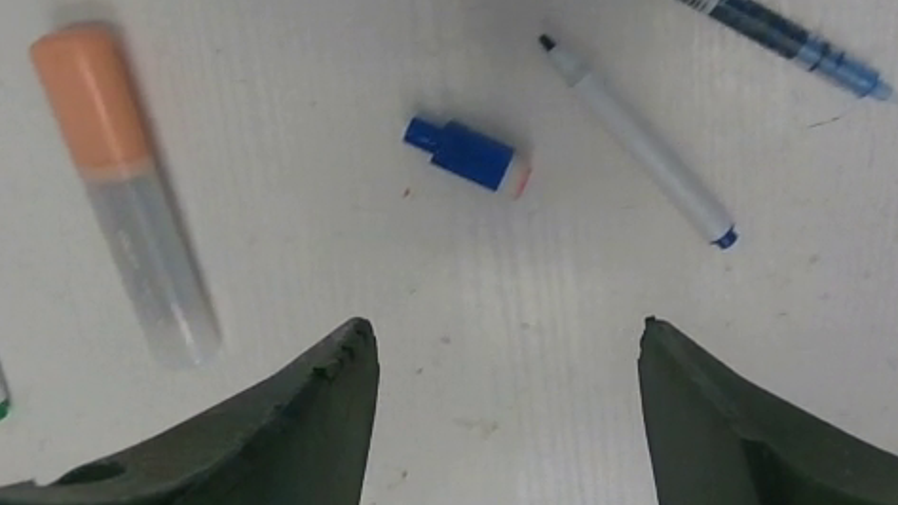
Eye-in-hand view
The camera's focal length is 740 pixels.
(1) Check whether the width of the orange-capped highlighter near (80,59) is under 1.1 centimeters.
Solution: No.
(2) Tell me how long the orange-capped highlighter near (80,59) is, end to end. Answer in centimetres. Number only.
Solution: 11.9
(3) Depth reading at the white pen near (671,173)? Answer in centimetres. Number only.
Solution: 23.1
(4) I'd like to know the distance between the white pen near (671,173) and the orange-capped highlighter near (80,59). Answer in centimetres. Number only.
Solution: 18.1
